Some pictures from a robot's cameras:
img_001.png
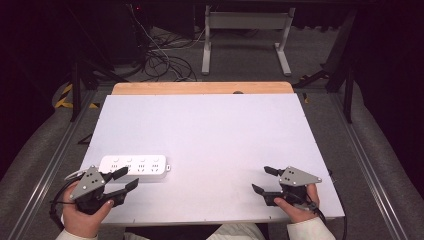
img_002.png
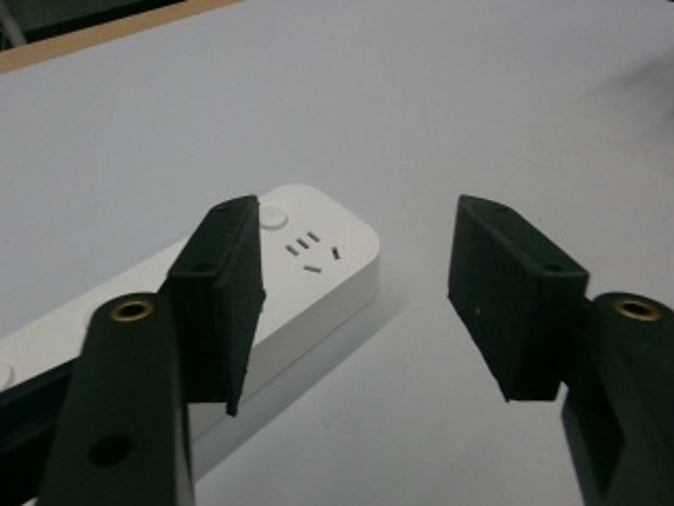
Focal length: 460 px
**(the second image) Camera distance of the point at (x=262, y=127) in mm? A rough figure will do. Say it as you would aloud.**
Three hundred thirty-eight millimetres.

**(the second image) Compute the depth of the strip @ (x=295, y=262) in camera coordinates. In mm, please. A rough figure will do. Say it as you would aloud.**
Two hundred millimetres.

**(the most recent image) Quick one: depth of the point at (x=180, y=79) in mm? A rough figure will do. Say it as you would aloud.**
Three hundred ninety-three millimetres.

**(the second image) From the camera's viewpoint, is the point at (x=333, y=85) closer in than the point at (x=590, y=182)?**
No.

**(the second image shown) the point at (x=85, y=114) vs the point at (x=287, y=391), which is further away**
The point at (x=85, y=114).

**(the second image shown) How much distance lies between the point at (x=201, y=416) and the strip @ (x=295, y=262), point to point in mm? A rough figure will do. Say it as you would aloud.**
Seventy-three millimetres.

